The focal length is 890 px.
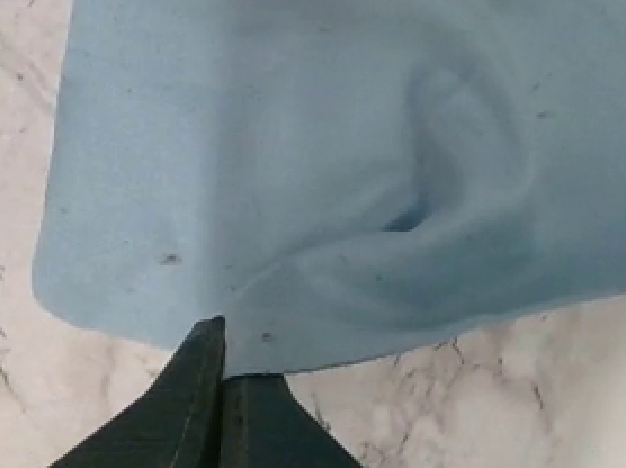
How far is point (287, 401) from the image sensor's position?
10.6 centimetres

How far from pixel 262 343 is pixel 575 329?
68mm

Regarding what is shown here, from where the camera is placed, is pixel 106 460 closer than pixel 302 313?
Yes

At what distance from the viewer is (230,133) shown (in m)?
0.154

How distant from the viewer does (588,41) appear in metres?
0.143

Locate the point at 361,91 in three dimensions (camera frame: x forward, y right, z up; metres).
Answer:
(0.147, 0.008, 0.024)

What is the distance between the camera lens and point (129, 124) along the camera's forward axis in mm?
155

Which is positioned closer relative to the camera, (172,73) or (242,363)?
(242,363)

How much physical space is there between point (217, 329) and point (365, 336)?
0.029m

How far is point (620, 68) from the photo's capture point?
145mm

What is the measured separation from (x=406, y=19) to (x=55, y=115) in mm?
64

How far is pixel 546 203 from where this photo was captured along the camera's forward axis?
152mm

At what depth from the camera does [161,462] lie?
0.086m

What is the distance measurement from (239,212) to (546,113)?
55 mm

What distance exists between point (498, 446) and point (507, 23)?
0.289ft

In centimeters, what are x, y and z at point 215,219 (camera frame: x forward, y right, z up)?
(16.1, -1.8, 0.3)

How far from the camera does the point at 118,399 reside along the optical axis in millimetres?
182

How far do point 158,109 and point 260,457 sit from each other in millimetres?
83

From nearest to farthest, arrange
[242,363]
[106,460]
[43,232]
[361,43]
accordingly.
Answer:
[106,460]
[242,363]
[361,43]
[43,232]

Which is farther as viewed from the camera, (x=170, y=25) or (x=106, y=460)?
(x=170, y=25)

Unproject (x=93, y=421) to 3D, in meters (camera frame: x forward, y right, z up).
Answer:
(0.185, -0.047, -0.040)

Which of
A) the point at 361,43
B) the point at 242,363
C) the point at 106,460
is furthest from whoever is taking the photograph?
the point at 361,43

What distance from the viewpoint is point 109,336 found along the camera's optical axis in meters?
0.175
